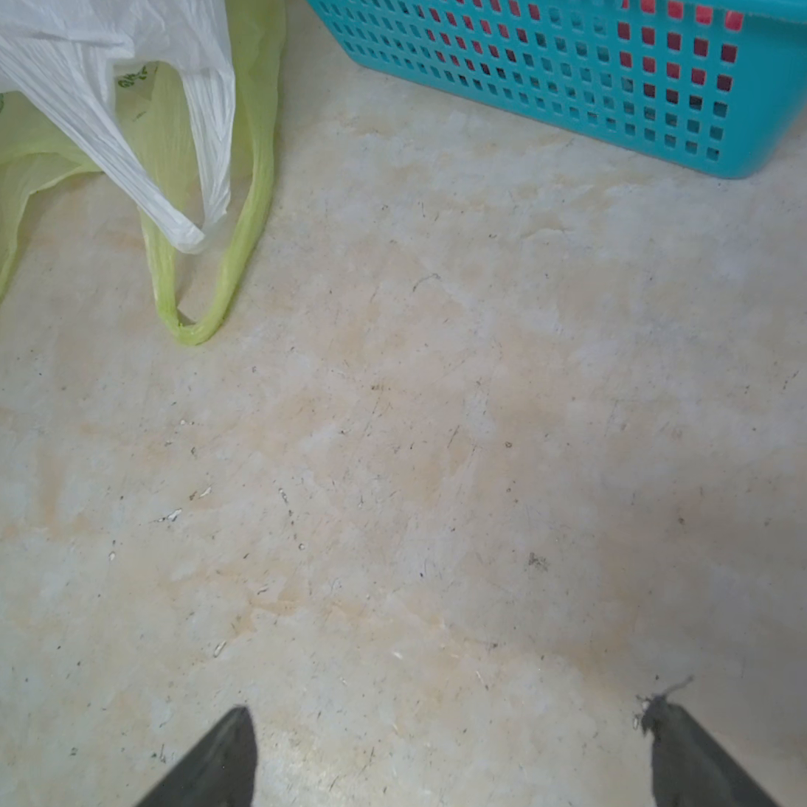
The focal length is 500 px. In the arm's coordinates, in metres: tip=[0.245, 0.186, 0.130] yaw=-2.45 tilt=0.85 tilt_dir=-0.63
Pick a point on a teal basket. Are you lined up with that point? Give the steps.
Teal basket: at (675, 60)
Where the gripper would land, going straight down: (534, 667)
Gap right in the picture ≈ 0.072 m
Gap up in the picture ≈ 0.208 m
Picture right, in the arm's axes = (cos(yaw), sin(yaw)) = (cos(-2.45), sin(-2.45)) = (-0.770, -0.638)
Picture up, in the arm's axes = (-sin(yaw), cos(yaw)) = (0.638, -0.770)
Move = gap right * picture right + gap up * picture up = 0.072 * (-0.770, -0.638) + 0.208 * (0.638, -0.770) = (0.077, -0.206) m
Goal = tip + move = (0.245, 0.186) + (0.077, -0.206) = (0.322, -0.020) m
Distance to move = sqrt(0.077^2 + (-0.206)^2) = 0.220 m
Lined up (within 0.02 m)? 0.220 >= 0.02, so no
